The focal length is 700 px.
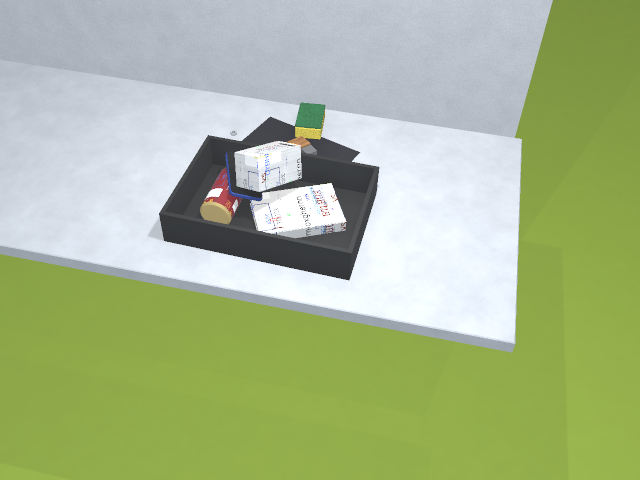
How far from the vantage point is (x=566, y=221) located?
9.373ft

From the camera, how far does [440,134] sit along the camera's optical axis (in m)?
1.677

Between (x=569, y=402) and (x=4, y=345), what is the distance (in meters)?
1.868

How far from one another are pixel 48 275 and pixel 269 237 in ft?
5.107

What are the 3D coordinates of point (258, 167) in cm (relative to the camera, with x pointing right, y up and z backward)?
(-11.7, 13.8, -134.3)

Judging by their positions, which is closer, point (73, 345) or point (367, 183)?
point (367, 183)

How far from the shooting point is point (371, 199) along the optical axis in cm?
144.0

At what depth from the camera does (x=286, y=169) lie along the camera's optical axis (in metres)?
1.404

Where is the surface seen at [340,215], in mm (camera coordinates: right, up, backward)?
(42, 50, -1428)

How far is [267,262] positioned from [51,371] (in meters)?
1.261

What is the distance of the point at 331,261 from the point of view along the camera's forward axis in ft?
4.323

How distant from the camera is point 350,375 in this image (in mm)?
2307

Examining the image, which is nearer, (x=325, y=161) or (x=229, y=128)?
(x=325, y=161)

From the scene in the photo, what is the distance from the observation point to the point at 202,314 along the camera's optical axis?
8.102 ft

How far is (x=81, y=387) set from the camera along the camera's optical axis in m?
2.248

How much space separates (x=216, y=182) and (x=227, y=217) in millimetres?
87

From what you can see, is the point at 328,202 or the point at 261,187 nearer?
the point at 261,187
